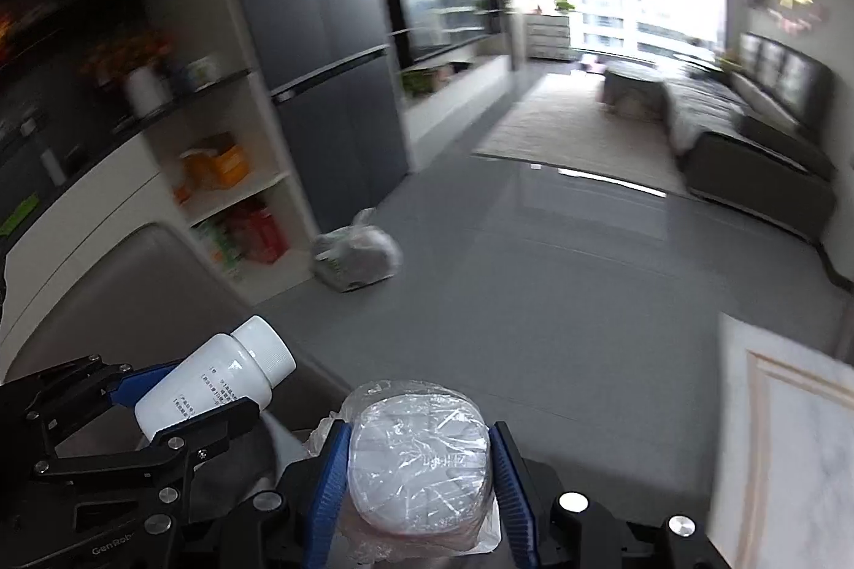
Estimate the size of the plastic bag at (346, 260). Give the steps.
Actual size ≈ 33.6 cm
Edge pixels: (318, 277), (389, 236)
Apparent size = sqrt((389 - 318)^2 + (277 - 236)^2) = 82 px
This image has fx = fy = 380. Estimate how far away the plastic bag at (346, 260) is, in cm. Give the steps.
Distance = focal length * actual size / apparent size = 380 * 33.6 / 82 = 155.7 cm
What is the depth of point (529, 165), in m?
2.003
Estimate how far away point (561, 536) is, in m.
0.070
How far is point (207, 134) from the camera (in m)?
1.253
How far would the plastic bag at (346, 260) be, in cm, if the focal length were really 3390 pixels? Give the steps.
Distance = focal length * actual size / apparent size = 3390 * 33.6 / 82 = 1389.1 cm
